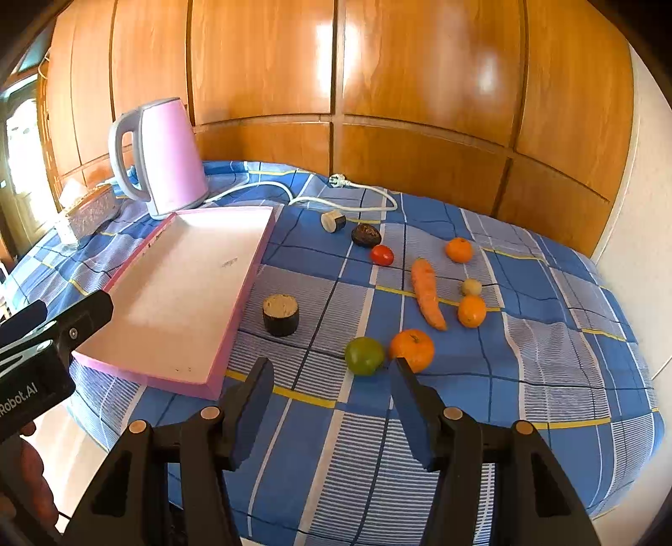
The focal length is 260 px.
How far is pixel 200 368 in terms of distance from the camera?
20.2 centimetres

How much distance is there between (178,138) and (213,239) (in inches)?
9.15

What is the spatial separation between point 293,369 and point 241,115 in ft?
1.893

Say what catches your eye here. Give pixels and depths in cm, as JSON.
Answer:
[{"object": "carrot", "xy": [427, 294], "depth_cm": 26.8}, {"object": "tomato", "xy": [382, 255], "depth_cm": 32.4}, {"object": "small pale fruit", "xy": [471, 287], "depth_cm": 28.5}, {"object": "blue checked tablecloth", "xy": [546, 357], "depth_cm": 21.4}, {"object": "dark round stub", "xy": [280, 315], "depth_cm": 22.6}, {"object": "green fruit", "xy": [364, 355], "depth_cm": 20.0}]

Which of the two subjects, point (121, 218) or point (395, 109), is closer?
point (395, 109)

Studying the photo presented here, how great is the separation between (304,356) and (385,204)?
0.346m

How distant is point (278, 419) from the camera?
0.583 feet

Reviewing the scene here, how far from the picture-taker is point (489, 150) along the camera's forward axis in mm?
409

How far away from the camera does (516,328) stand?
0.251 m

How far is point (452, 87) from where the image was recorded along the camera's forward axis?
0.344 metres

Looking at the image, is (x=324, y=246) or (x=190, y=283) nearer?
(x=190, y=283)

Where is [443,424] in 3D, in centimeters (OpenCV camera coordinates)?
(3.5, 4.1, 6.7)

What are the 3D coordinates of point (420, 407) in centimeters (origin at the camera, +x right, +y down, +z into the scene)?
(3.0, 3.8, 7.6)

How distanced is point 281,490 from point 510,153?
0.658 m

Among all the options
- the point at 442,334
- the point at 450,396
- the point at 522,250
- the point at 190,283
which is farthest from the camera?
the point at 522,250

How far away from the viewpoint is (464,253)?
0.333m

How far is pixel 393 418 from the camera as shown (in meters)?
0.178

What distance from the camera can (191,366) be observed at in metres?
0.202
